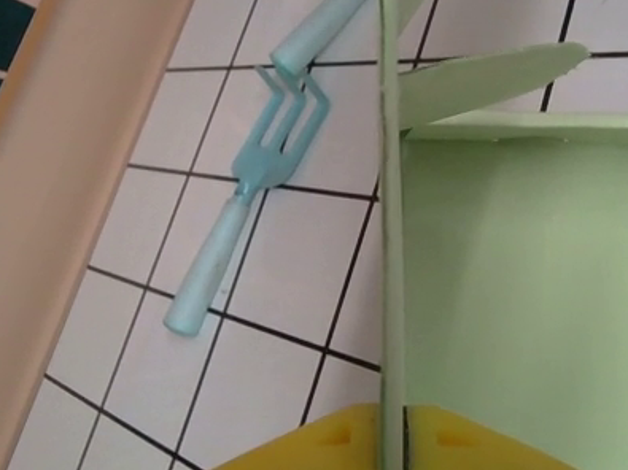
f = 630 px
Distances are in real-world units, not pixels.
- distance from pixel (x=356, y=132) to pixel (x=116, y=143): 29 cm
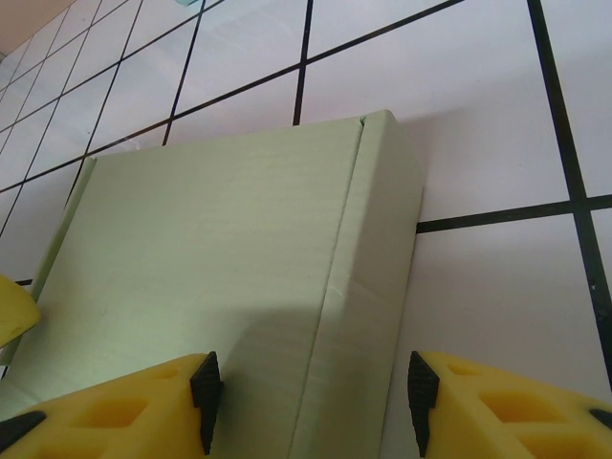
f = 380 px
- distance from pixel (x=443, y=142) to pixel (x=301, y=292): 8 cm
